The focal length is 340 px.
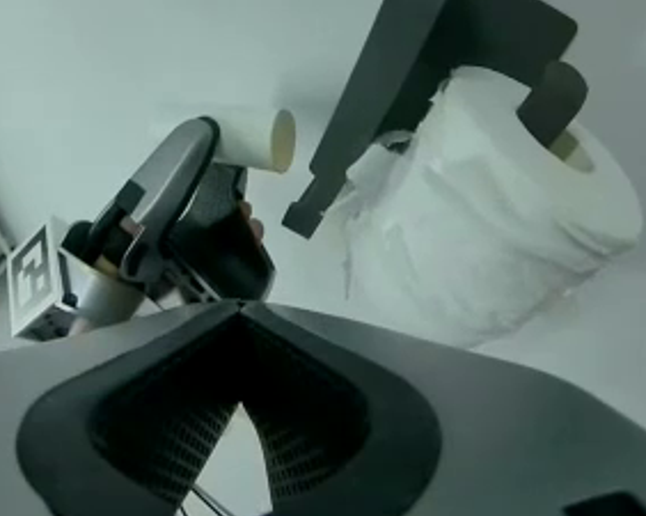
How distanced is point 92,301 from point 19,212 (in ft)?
4.40

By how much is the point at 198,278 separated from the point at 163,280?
2.6cm

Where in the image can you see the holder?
(422,65)

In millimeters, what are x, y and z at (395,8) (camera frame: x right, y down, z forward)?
(32, -91, 108)

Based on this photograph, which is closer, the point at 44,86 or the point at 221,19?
the point at 221,19

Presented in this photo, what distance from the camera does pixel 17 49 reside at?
351 millimetres

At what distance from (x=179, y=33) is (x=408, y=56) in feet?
0.73

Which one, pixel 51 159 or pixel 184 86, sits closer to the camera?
pixel 184 86

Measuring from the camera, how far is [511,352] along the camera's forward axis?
0.35 m

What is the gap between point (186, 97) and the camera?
0.934ft

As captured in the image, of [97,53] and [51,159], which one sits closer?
[97,53]

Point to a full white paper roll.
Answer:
(500, 205)

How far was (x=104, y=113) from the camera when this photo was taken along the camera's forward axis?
0.36m

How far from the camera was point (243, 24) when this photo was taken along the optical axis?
0.21 meters

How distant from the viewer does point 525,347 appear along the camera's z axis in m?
0.34

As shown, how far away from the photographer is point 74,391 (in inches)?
2.38

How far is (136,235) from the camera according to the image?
19.1 centimetres

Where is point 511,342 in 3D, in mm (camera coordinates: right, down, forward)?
(181, 89, 343)
